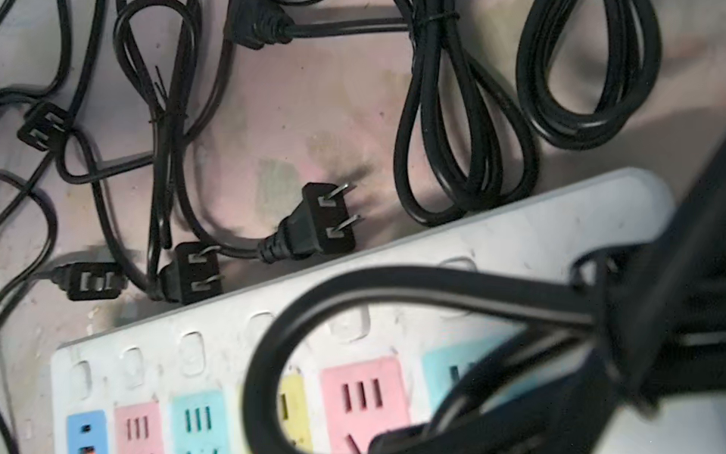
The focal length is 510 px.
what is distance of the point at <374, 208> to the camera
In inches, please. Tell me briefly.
About 8.1 in from the camera.
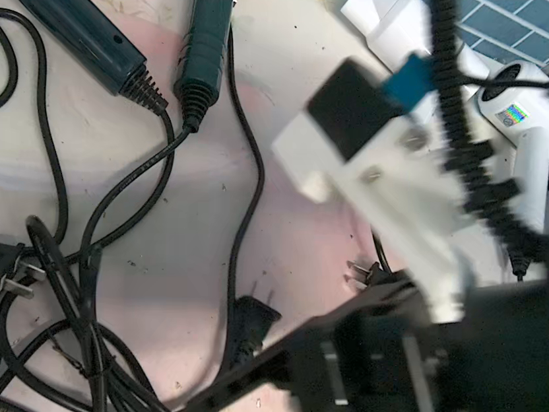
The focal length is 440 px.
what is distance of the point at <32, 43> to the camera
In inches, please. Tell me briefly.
About 10.6 in from the camera.
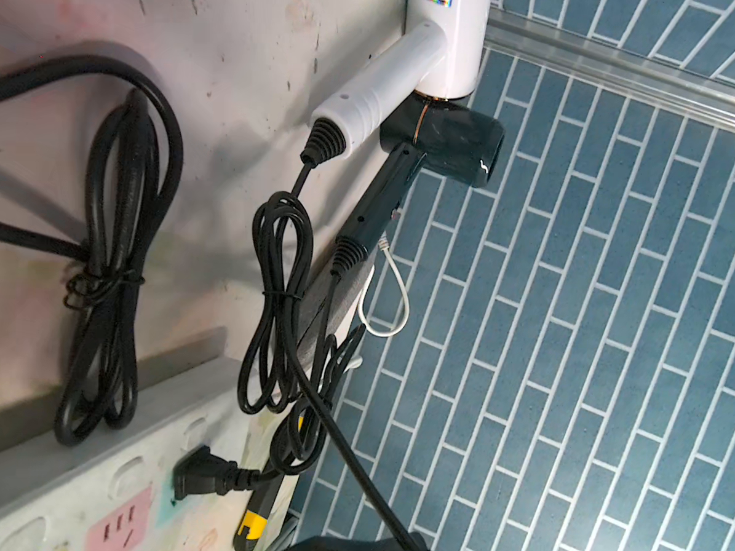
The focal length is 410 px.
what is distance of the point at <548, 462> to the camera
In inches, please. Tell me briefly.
About 21.3 in from the camera.
